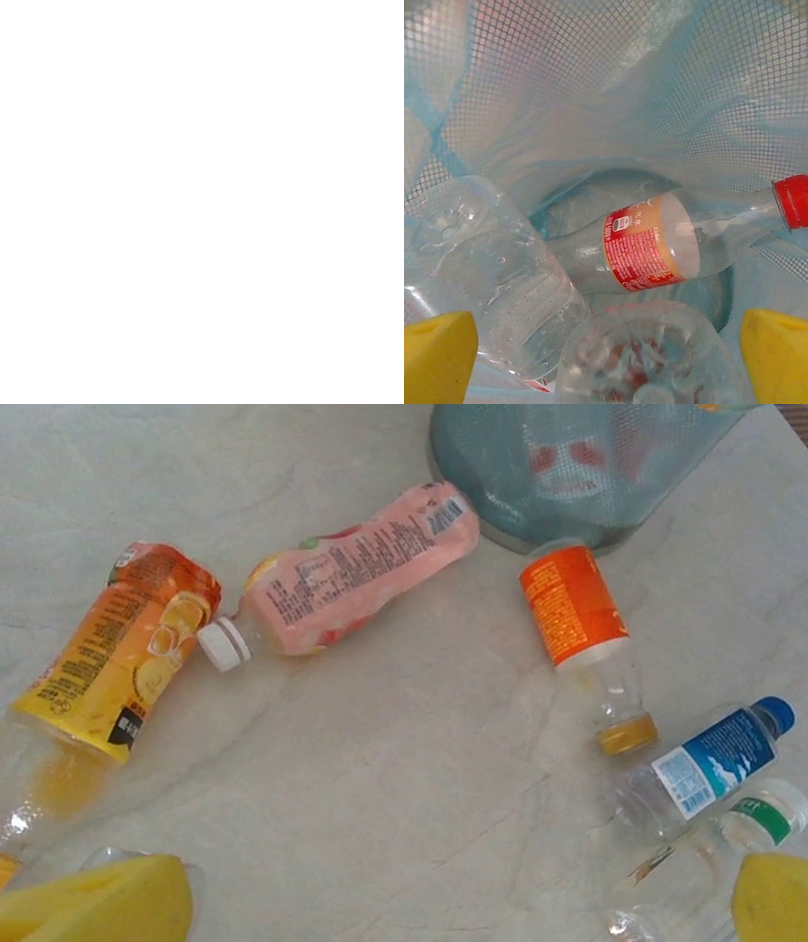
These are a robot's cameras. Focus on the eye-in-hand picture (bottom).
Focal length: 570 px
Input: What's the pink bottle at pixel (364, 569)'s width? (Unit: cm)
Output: 6.2cm
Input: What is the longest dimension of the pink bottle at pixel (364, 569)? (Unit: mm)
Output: 204mm
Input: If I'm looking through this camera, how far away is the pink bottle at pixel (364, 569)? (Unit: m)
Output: 0.369m
